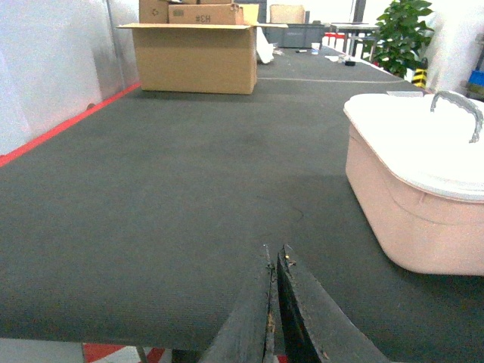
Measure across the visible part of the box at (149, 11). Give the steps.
Physical size ≈ 11.1 cm
Endpoints: (139, 11), (167, 11)
Apparent size = 167 - 139 = 28 px
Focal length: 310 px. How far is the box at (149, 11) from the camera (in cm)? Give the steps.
Depth = focal length * physical size / apparent size = 310 * 11.1 / 28 = 122.9 cm
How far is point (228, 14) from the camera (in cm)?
110.0
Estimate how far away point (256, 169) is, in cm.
64.9
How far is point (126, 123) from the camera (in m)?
0.902
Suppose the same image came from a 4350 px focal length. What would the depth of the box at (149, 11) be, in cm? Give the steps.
Depth = focal length * physical size / apparent size = 4350 * 11.1 / 28 = 1724.5 cm
